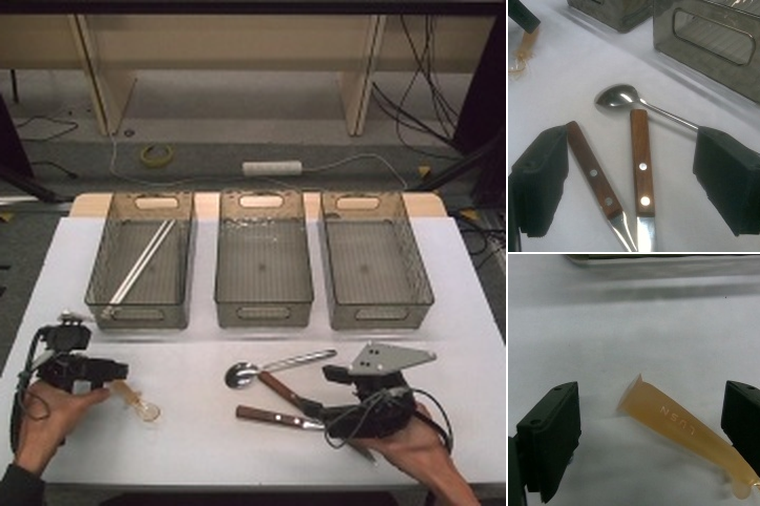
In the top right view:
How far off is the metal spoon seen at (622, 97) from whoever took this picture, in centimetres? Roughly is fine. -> Maybe 23 centimetres.
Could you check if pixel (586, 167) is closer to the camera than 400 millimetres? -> yes
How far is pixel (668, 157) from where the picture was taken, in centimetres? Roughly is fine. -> It's 20 centimetres away.
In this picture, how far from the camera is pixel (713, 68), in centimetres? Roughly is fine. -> 24 centimetres.
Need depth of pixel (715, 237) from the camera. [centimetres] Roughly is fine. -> I'd estimate 16 centimetres.
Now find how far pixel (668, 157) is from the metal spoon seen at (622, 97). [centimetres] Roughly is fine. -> My estimate is 8 centimetres.
